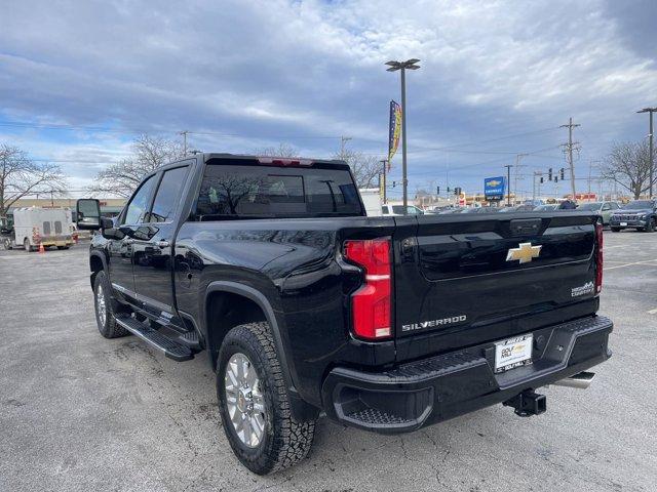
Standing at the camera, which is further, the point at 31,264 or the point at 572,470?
the point at 31,264

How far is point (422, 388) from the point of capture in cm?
213

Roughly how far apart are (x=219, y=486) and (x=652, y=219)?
27726mm

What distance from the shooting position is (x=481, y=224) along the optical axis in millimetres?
2449

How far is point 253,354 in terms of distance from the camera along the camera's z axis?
273 centimetres

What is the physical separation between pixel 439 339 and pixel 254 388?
119 cm

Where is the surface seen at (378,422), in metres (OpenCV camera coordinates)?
(0.23, 0.81, 2.18)

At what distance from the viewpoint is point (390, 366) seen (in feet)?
7.25

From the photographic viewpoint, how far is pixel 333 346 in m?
2.27

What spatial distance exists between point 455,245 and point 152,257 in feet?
9.21

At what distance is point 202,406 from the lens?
3.87 m

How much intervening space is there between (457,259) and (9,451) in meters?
3.16

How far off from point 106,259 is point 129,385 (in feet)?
5.73

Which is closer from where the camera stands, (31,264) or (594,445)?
(594,445)

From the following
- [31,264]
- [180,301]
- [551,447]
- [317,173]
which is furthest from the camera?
[31,264]

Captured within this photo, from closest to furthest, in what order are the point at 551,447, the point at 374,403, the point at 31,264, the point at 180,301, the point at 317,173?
the point at 374,403 < the point at 551,447 < the point at 180,301 < the point at 317,173 < the point at 31,264

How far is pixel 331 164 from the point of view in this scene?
15.1ft

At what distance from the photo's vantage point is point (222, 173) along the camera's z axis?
3.97m

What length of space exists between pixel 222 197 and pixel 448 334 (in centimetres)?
233

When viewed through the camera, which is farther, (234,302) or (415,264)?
(234,302)

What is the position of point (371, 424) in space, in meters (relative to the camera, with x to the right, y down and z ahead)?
(0.19, 0.81, 2.18)

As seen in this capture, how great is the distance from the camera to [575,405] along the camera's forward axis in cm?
376

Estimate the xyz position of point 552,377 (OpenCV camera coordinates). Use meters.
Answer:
(1.26, 0.74, 2.69)
